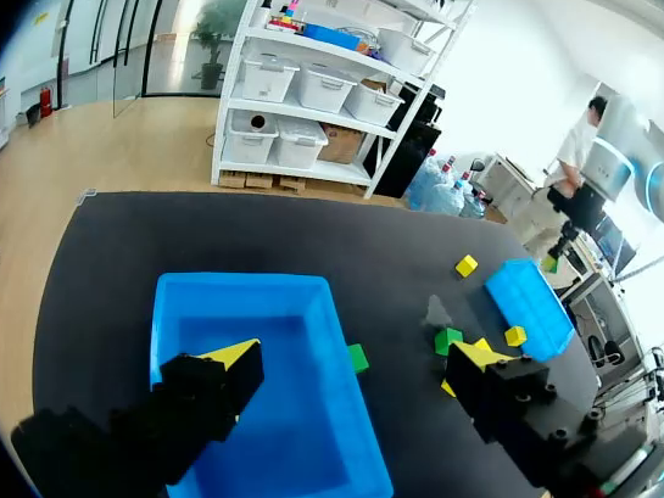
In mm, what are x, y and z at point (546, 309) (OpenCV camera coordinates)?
(511, 148, 444)

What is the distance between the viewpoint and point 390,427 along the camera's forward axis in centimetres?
23.5

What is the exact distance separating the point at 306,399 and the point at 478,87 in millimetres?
2713

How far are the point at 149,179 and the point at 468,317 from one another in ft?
5.77

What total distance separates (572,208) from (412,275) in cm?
33.4

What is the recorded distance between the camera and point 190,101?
2119 mm

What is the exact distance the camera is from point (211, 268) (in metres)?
0.30

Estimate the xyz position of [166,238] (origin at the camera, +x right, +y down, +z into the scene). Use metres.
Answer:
(-0.232, -0.016, 0.304)

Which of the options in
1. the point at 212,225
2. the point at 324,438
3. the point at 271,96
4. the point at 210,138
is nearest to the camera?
the point at 324,438

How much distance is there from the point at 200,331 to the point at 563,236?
0.57 metres

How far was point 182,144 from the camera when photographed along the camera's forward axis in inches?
63.17

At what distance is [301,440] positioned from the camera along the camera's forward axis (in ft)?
0.66

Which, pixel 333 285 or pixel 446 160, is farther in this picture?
pixel 446 160

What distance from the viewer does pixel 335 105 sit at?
1305 millimetres

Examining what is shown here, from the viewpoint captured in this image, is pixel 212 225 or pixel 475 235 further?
pixel 475 235

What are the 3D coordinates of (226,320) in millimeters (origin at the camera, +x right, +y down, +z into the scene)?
(-119, 79, 261)

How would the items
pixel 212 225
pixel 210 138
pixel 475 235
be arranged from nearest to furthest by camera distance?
pixel 212 225 < pixel 475 235 < pixel 210 138

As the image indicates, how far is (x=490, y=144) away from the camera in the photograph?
230.7 cm

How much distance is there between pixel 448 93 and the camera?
1.85 m

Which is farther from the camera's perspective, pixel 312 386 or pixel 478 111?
pixel 478 111

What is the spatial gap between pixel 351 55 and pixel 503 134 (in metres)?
2.19

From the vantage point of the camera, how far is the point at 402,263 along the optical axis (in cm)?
43.0

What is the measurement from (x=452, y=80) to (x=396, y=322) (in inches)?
93.03
